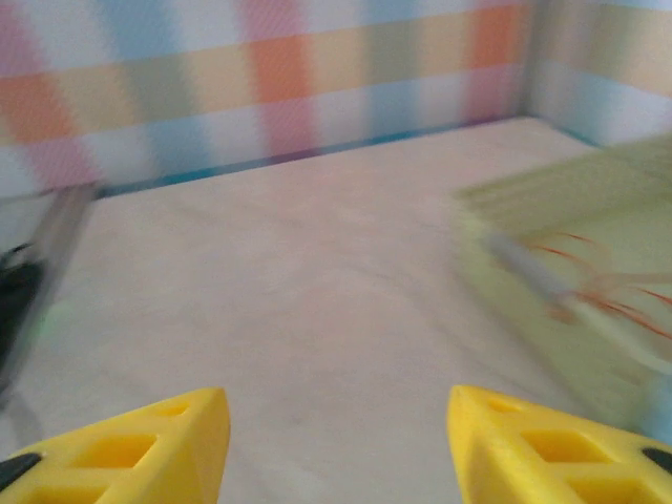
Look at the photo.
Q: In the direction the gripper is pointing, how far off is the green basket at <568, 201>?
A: about 32.1 centimeters
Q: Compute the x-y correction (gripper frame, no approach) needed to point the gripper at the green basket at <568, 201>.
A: 23.3 centimeters right, 6.0 centimeters down
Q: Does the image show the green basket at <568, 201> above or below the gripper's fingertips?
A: above
